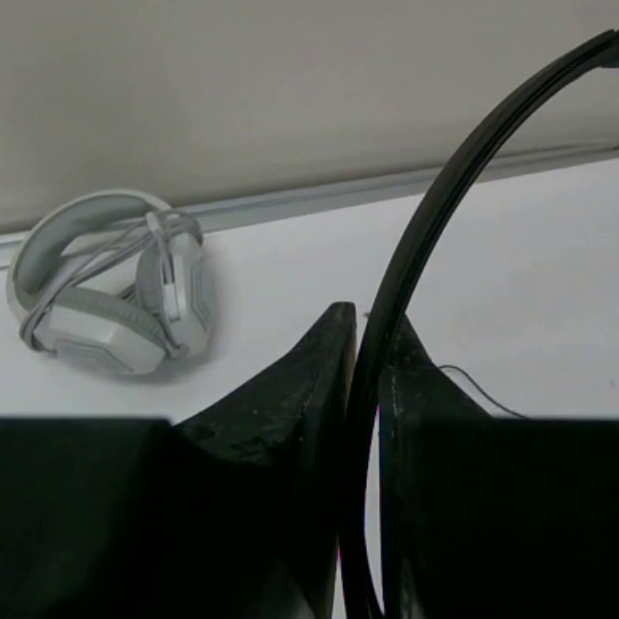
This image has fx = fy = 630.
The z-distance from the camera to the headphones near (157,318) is 0.54 m.
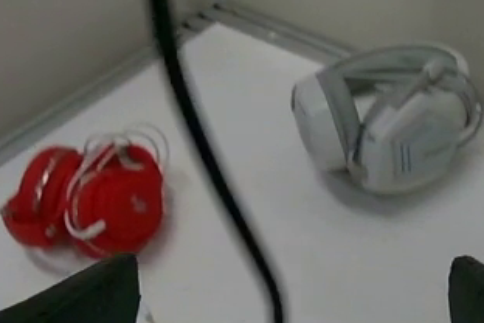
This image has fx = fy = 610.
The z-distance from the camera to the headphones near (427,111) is 0.53 m.
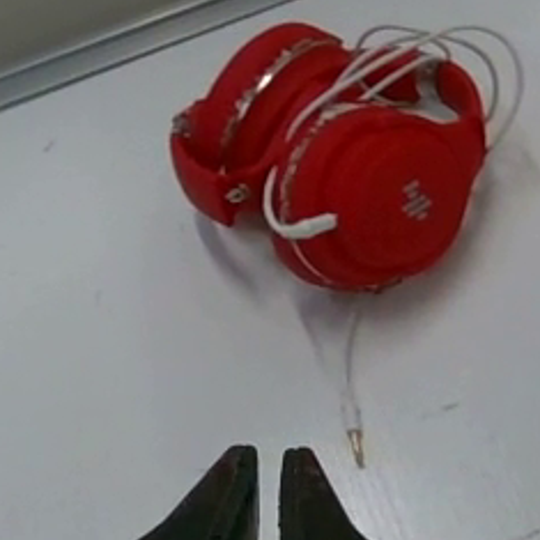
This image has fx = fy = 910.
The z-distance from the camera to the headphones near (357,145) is 0.37 m.
